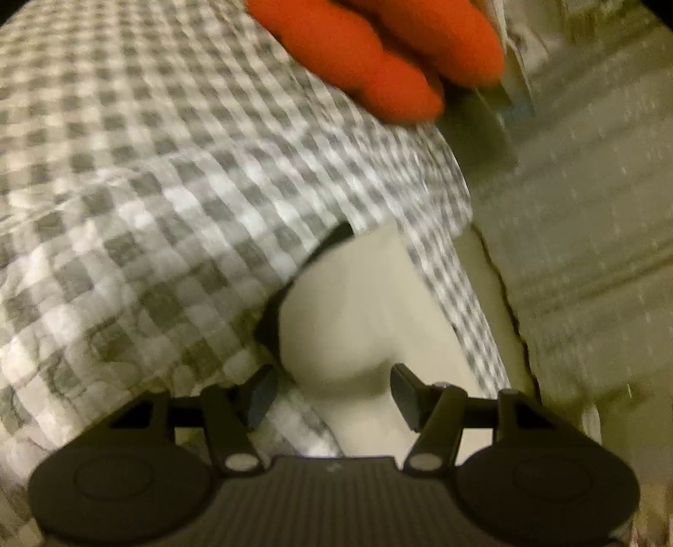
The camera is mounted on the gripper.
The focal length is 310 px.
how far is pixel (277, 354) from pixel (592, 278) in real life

roughly 184 cm

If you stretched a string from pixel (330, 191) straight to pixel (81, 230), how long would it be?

roughly 19 cm

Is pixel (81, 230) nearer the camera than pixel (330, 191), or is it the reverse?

pixel (81, 230)

